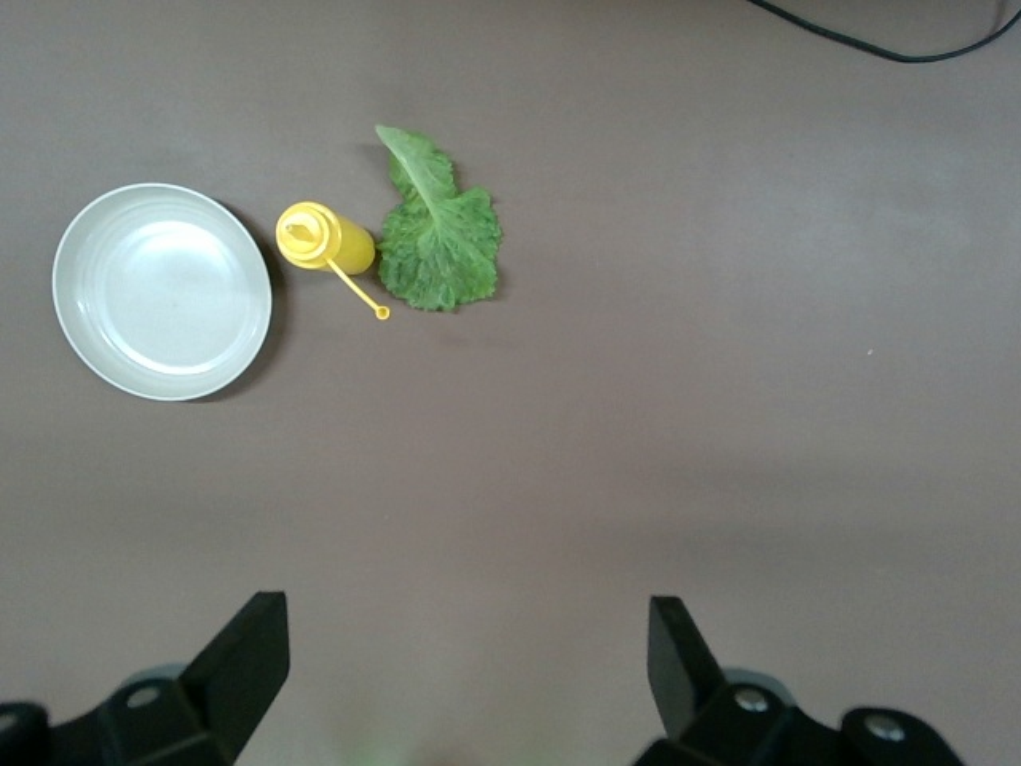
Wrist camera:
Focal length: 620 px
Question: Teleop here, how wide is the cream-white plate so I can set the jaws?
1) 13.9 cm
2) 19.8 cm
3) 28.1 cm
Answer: 2) 19.8 cm

